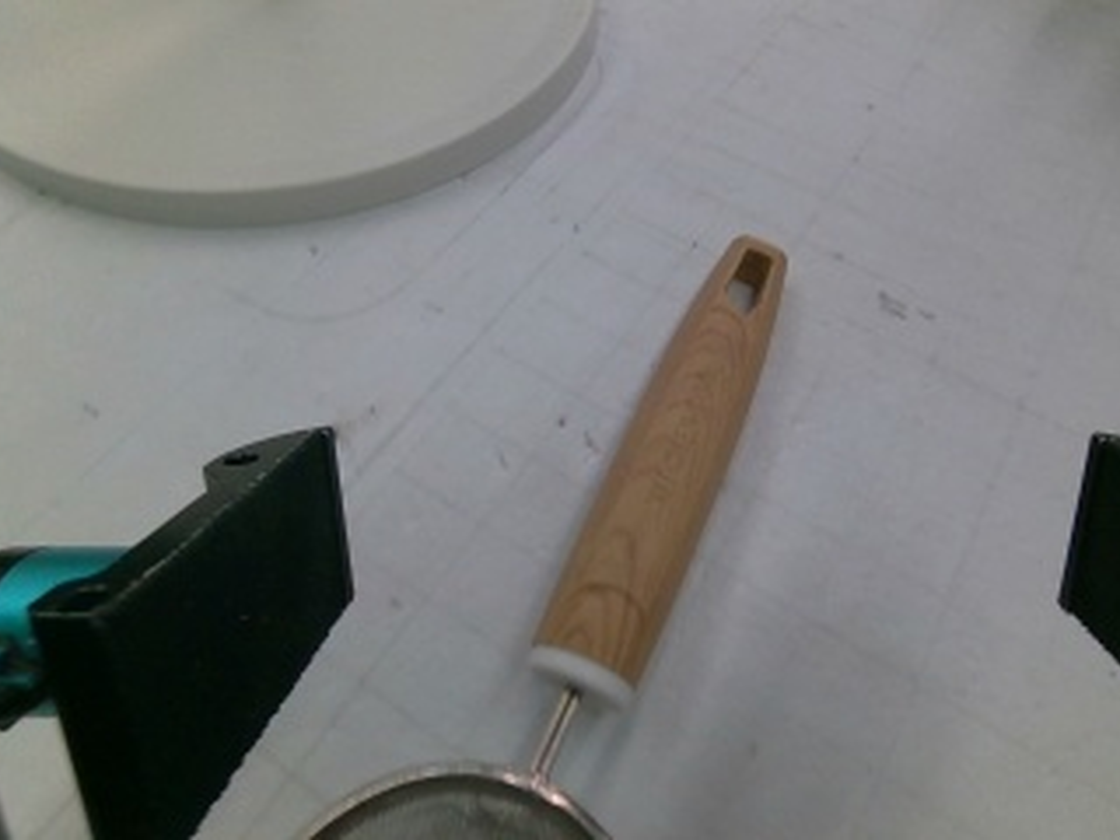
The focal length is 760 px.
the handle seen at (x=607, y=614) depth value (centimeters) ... 14.0
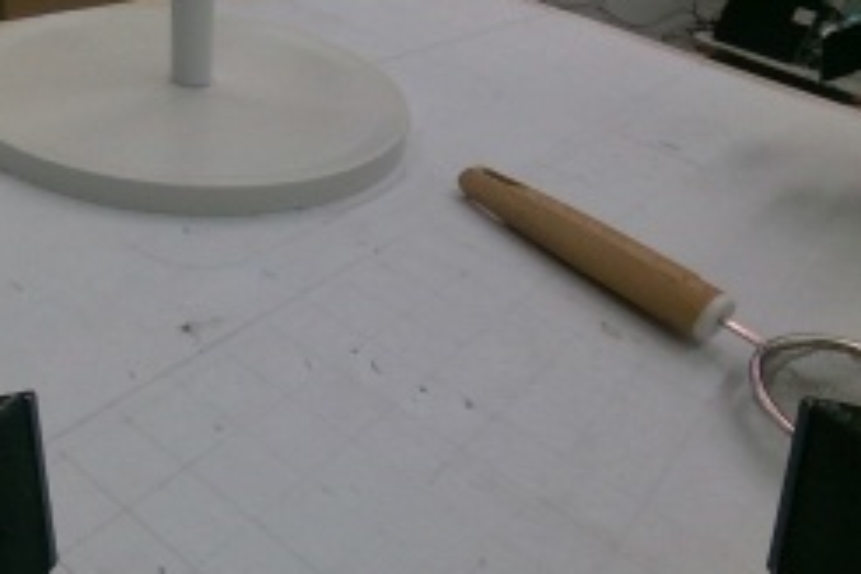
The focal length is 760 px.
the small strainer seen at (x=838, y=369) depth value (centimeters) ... 27.9
